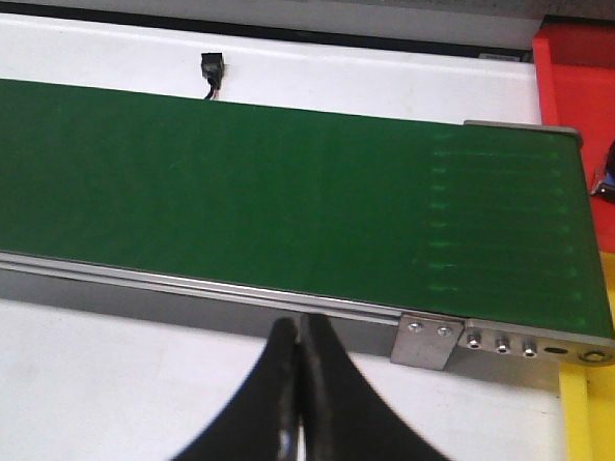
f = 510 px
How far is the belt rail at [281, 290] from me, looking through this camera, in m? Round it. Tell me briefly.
The camera is 0.29 m from the belt rail at [281, 290].
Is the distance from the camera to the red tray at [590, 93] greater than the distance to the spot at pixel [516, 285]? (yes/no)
Yes
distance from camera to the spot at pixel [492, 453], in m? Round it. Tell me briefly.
I'd estimate 0.30 m.
